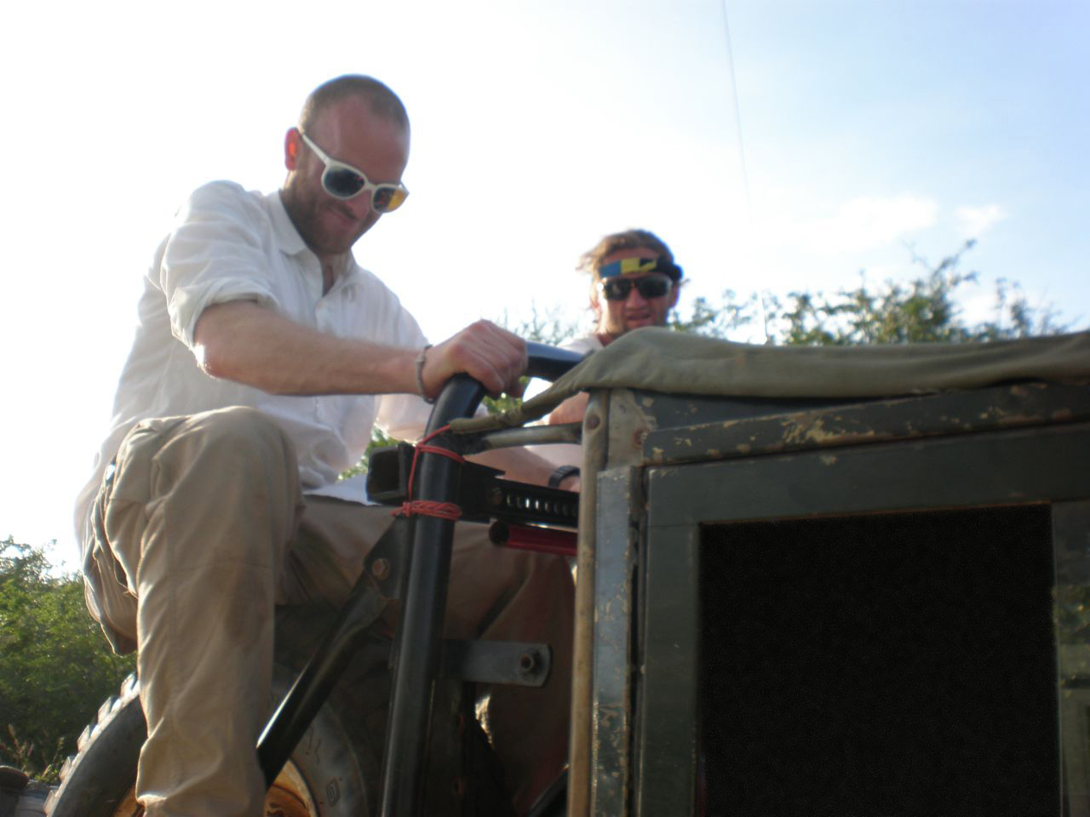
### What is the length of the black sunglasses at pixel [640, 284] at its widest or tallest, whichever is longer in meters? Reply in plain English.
0.16 meters.

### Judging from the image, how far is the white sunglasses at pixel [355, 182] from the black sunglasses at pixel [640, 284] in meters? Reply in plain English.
They're about 0.99 meters apart.

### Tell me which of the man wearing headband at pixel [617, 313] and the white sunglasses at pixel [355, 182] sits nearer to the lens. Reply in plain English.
The white sunglasses, by the look of it.

